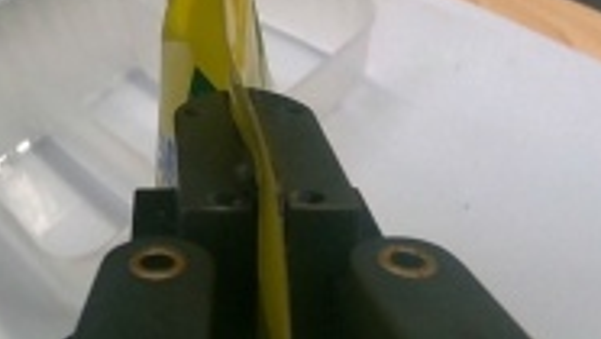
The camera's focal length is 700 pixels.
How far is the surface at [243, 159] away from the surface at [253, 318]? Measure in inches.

That's roughly 0.8in.

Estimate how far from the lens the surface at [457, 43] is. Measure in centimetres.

Close to 43.9cm.

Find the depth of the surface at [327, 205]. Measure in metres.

Close to 0.080m.

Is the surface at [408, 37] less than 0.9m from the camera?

Yes

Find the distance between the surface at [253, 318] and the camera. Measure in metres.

The camera is 0.084m from the surface at [253, 318].

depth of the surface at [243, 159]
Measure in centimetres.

Looks like 9.1cm.

